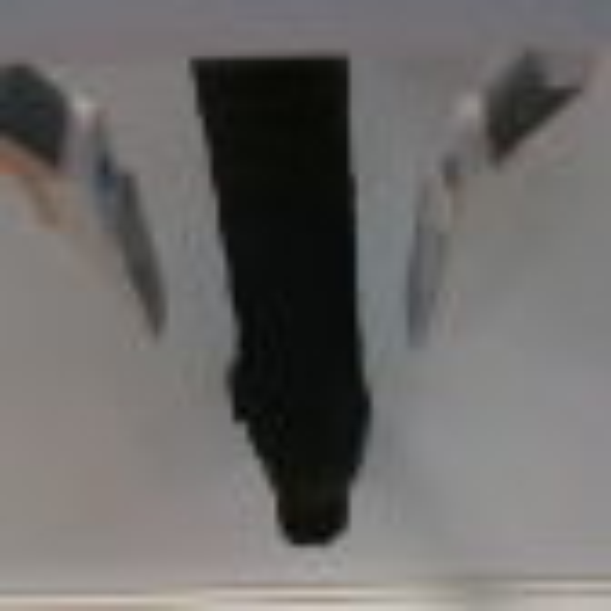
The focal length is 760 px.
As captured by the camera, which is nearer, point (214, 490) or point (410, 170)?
point (410, 170)

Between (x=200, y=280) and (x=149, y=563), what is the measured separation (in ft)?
0.632

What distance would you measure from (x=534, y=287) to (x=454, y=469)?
111 millimetres

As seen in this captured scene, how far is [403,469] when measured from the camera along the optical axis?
15.12 inches

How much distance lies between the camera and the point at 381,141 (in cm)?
28.5

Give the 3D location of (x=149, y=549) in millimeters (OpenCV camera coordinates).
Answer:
(-90, 133, 422)

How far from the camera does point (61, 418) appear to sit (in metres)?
0.370

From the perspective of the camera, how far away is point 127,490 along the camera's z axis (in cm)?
39.7

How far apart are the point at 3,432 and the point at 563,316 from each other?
26.8cm

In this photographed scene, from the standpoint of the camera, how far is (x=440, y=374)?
0.349 metres

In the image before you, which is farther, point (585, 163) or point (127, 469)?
point (127, 469)

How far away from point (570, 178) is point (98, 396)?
0.230 metres

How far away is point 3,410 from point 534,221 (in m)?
0.257

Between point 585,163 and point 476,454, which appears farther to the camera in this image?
point 476,454

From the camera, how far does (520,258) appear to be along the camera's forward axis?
31.4 centimetres

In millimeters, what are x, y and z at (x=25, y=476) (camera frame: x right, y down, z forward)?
(-146, 87, 393)

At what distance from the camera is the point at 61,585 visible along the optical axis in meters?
0.442

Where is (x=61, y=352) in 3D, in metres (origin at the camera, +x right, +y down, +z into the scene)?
(-0.113, 0.021, 0.348)

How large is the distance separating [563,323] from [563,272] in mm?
26

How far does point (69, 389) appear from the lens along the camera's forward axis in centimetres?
36.0

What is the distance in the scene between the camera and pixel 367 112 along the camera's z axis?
0.918 ft
